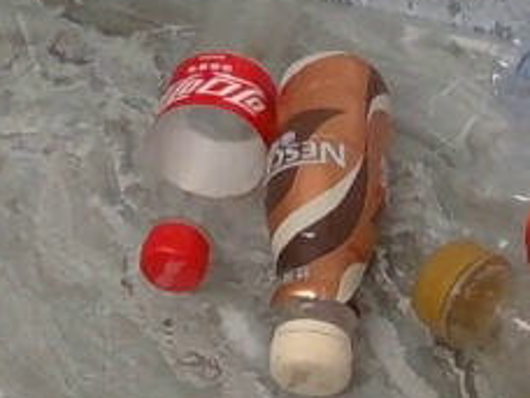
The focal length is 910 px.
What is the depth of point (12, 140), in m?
0.558
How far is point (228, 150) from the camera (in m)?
0.455
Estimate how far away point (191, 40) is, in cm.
60.8
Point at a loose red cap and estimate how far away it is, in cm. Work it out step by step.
Location: (175, 257)
Opposite edges: (175, 219), (175, 292)
Apparent size = 292 − 219 = 73 px
Physical size ≈ 3.2 cm
Depth = focal length × physical size / apparent size = 910 × 3.2 / 73 = 39.9 cm
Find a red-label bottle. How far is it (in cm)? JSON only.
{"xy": [217, 124], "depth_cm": 44.9}
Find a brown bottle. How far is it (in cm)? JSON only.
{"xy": [321, 182], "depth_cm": 39.7}
